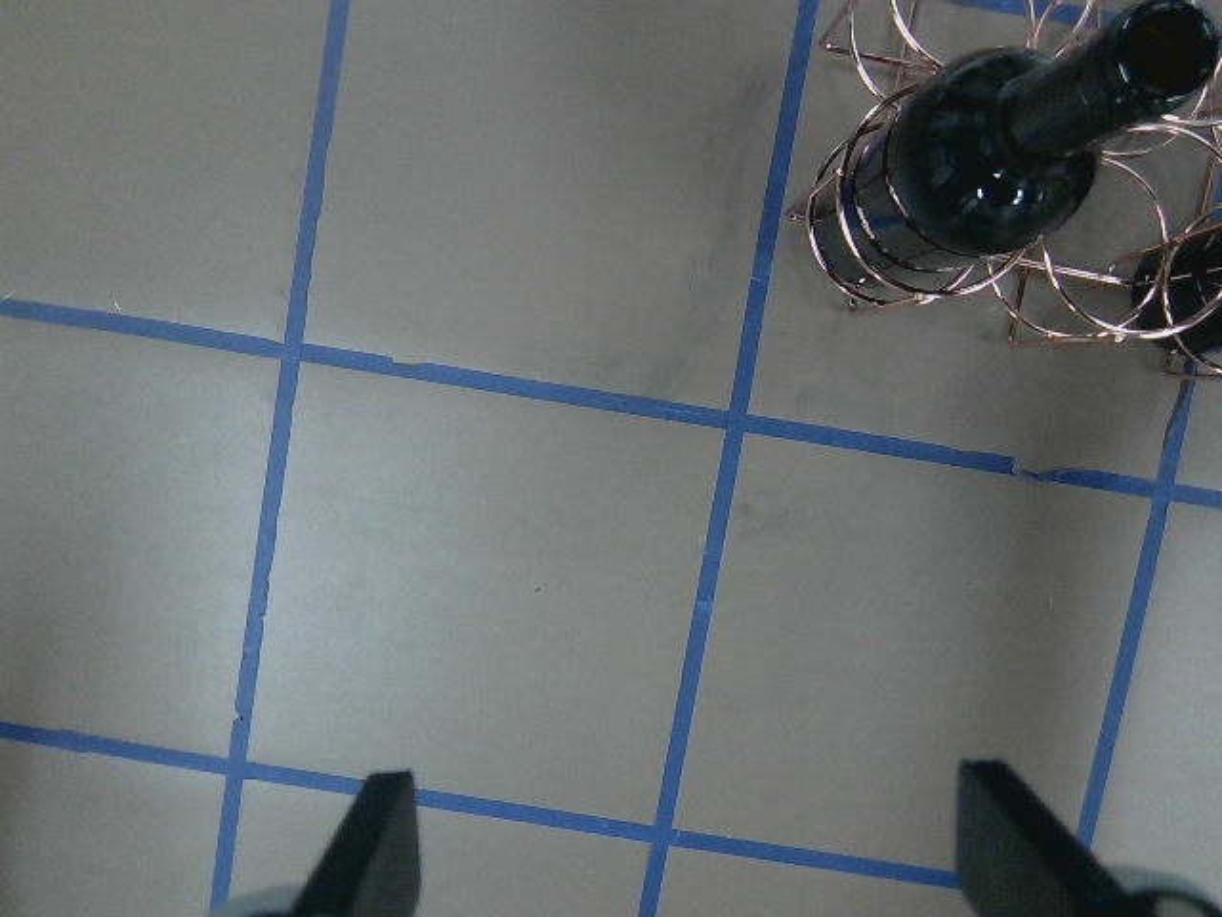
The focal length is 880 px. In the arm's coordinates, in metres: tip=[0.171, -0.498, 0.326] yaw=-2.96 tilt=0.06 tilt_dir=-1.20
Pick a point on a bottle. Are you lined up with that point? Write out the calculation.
Bottle: at (982, 163)
Where the gripper would land: (646, 543)
Offset right in the image ≈ 0.112 m
Offset up in the image ≈ 0.151 m
Image right, in the arm's axes = (cos(yaw), sin(yaw)) = (cos(-2.96), sin(-2.96)) = (-0.984, -0.181)
Image up, in the arm's axes = (-sin(yaw), cos(yaw)) = (0.181, -0.984)
Move = offset right × image right + offset up × image up = 0.112 × (-0.984, -0.181) + 0.151 × (0.181, -0.984) = (-0.083, -0.169) m
New position = tip + move = (0.171, -0.498) + (-0.083, -0.169) = (0.088, -0.667) m
Distance to move = √((-0.083)² + (-0.169)²) = 0.188 m
Lined up (within 0.02 m)? 0.188 ≥ 0.02, so no
